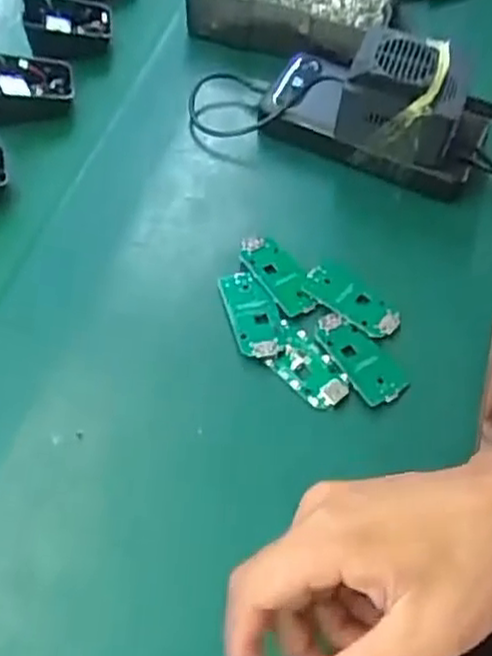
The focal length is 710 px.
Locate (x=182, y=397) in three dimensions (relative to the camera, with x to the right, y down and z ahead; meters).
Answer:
(-0.037, 0.040, 0.412)

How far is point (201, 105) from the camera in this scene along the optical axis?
0.55 metres

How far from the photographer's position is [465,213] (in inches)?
19.25

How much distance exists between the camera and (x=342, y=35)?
55.3 cm

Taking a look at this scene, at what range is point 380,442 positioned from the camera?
16.22 inches

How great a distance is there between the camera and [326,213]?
49.2 cm

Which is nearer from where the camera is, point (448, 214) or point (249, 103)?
point (448, 214)

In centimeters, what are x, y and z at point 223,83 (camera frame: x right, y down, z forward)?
(-1.7, -18.8, 54.3)

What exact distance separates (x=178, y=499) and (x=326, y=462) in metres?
0.09

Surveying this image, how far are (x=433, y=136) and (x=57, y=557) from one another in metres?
0.34

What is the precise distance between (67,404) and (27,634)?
12.0 cm

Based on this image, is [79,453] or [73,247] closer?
[79,453]

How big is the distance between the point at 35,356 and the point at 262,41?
31.3 centimetres

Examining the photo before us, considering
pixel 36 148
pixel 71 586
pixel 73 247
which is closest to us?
pixel 71 586

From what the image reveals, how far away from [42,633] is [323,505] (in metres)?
0.18

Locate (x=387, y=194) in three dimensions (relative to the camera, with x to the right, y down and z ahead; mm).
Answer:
(101, -95, 504)

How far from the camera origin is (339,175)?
1.690 feet

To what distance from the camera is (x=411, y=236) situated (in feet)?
1.58

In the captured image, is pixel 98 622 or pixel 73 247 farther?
pixel 73 247

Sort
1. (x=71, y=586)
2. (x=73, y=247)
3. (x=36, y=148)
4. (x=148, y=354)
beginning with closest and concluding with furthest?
(x=71, y=586), (x=148, y=354), (x=73, y=247), (x=36, y=148)

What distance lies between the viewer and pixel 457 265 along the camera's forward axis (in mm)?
465

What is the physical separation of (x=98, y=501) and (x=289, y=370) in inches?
5.16

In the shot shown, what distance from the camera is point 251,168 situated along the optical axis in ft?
1.72
